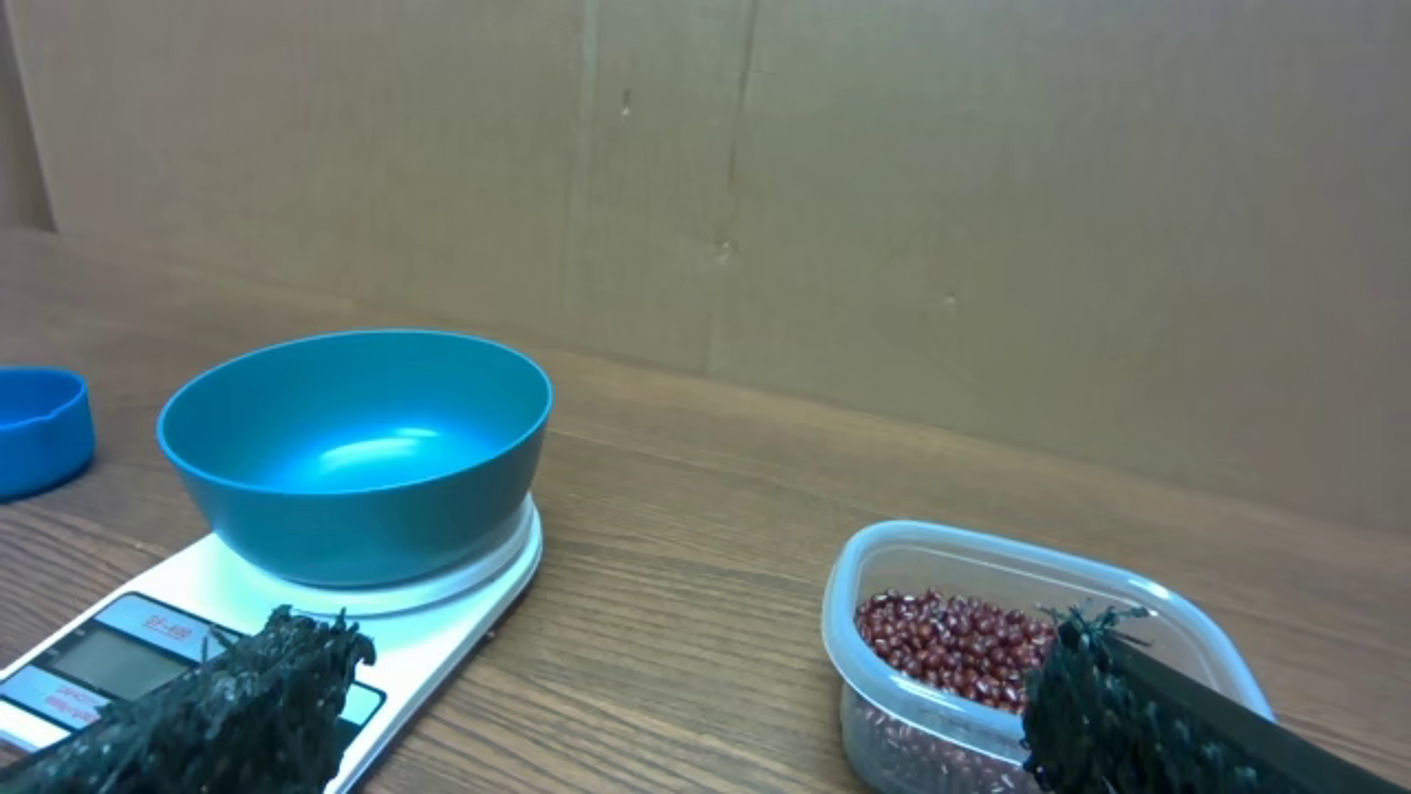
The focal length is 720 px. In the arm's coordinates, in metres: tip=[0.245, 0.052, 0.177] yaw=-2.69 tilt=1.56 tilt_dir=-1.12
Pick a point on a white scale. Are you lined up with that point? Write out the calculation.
White scale: at (124, 647)
Spot straight below the gripper: below the picture
Offset right in the picture ≈ -0.218 m
Offset up in the picture ≈ 0.146 m
Picture right, in the arm's axes = (cos(yaw), sin(yaw)) = (cos(-2.69), sin(-2.69)) = (-0.900, -0.436)
Picture up, in the arm's axes = (-sin(yaw), cos(yaw)) = (0.436, -0.900)
Move = offset right × picture right + offset up × picture up = -0.218 × (-0.900, -0.436) + 0.146 × (0.436, -0.900) = (0.260, -0.036) m
New position = tip + move = (0.245, 0.052) + (0.260, -0.036) = (0.505, 0.016) m
Distance to move = √(0.260² + (-0.036)²) = 0.262 m
Lined up (within 0.02 m)? 0.262 ≥ 0.02, so no
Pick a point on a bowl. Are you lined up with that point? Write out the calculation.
Bowl: at (349, 442)
Spot straight below the gripper: below the picture
Offset right in the picture ≈ -0.180 m
Offset up in the picture ≈ 0.272 m
Picture right, in the arm's axes = (cos(yaw), sin(yaw)) = (cos(-2.69), sin(-2.69)) = (-0.900, -0.436)
Picture up, in the arm's axes = (-sin(yaw), cos(yaw)) = (0.436, -0.900)
Move = offset right × picture right + offset up × picture up = -0.180 × (-0.900, -0.436) + 0.272 × (0.436, -0.900) = (0.281, -0.166) m
New position = tip + move = (0.245, 0.052) + (0.281, -0.166) = (0.526, -0.114) m
Distance to move = √(0.281² + (-0.166)²) = 0.326 m
Lined up (within 0.02 m)? 0.326 ≥ 0.02, so no
